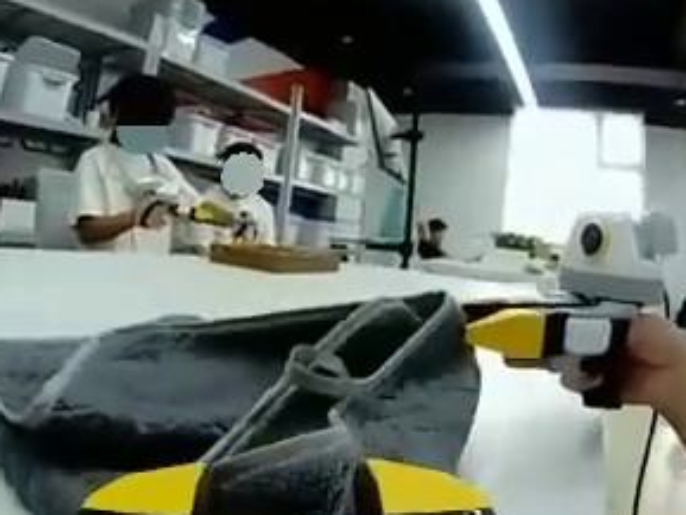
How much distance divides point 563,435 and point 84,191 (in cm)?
160.3

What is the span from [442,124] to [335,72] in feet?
5.411

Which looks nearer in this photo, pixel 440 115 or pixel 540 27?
pixel 540 27

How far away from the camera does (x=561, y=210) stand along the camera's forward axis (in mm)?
5489

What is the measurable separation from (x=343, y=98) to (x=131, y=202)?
4031 mm

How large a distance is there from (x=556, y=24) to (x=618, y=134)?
75.82 inches

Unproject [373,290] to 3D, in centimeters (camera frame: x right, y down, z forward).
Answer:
(7.2, 7.6, 115.8)

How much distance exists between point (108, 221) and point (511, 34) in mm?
3371

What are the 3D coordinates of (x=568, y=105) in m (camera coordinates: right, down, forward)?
(2.736, -1.765, 5.394)

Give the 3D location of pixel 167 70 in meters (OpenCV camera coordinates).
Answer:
(-1.072, -1.172, 2.840)

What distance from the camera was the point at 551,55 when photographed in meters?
4.624

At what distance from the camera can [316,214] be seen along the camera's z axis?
16.578ft

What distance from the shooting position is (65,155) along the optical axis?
106.92 inches

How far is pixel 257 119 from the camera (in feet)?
13.694

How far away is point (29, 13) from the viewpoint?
1881 mm

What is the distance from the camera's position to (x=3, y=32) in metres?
2.094

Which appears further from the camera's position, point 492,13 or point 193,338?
point 492,13

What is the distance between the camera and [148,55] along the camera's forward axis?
8.094ft

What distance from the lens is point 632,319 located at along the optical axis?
12.00 inches

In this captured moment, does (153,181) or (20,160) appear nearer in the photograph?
(153,181)

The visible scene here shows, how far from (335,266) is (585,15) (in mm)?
3695

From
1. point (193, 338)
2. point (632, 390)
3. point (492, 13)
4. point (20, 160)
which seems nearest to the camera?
point (193, 338)

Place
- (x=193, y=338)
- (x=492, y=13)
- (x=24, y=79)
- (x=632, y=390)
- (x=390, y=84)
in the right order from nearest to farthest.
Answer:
(x=193, y=338) → (x=632, y=390) → (x=24, y=79) → (x=492, y=13) → (x=390, y=84)
